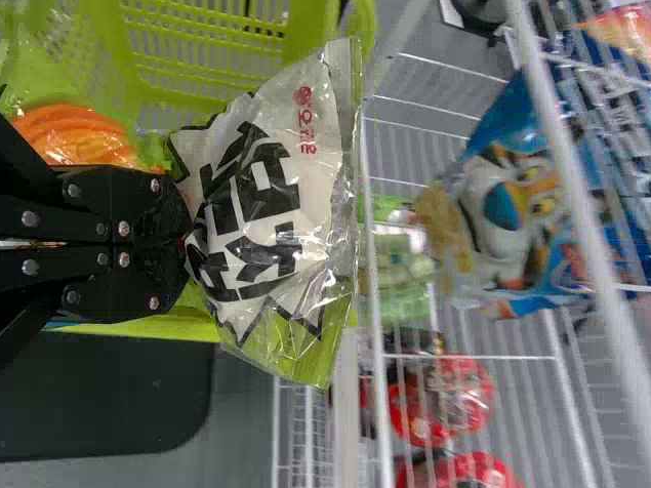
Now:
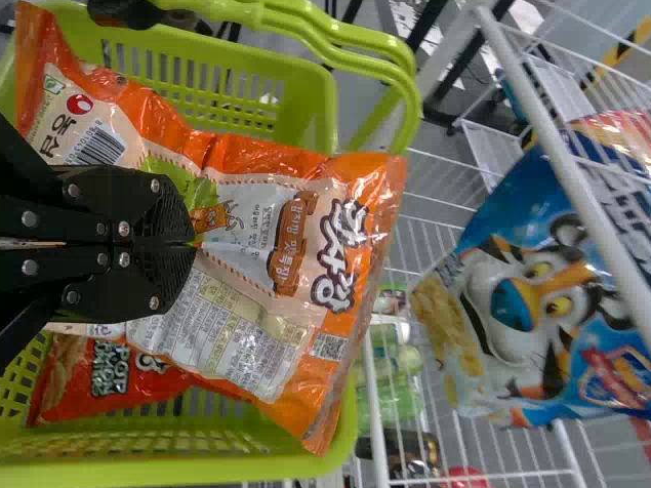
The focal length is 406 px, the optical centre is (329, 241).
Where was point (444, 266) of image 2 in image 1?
[446, 173]
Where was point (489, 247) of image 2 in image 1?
[488, 154]
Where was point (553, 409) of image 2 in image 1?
[533, 299]
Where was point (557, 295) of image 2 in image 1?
[543, 196]
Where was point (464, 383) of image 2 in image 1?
[456, 279]
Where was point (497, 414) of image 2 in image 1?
[487, 306]
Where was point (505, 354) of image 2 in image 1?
[493, 251]
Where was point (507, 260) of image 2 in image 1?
[503, 166]
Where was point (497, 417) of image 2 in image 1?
[487, 309]
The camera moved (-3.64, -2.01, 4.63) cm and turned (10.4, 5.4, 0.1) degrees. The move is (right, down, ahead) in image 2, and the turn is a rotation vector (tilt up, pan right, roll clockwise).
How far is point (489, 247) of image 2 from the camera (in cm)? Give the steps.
Same point in image 1: (488, 154)
Lens distortion: small
Without the rotation = (488, 154) rotated by (-10.4, -5.4, -0.1) degrees = (442, 230)
Disparity in x = 442 − 489 = -47 px
Pixels from centre = 442 − 329 = 113 px
Depth = (focal length × move right − pixels from centre × move ahead) ÷ disparity = (406 × (-3.64) − 113 × 4.63) ÷ (-47) = (-1477.84 − 523.19) ÷ (-47) = -2001.03 ÷ (-47) = 42.6 cm
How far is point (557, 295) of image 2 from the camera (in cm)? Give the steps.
Same point in image 1: (543, 196)
Lens distortion: small
Without the rotation = (543, 196) rotated by (-10.4, -5.4, -0.1) degrees = (496, 270)
Disparity in x = 496 − 557 = -61 px
Pixels from centre = 496 − 329 = 167 px
Depth = (focal length × move right − pixels from centre × move ahead) ÷ disparity = (406 × (-3.64) − 167 × 4.63) ÷ (-61) = (-1477.84 − 773.21) ÷ (-61) = -2251.05 ÷ (-61) = 36.9 cm
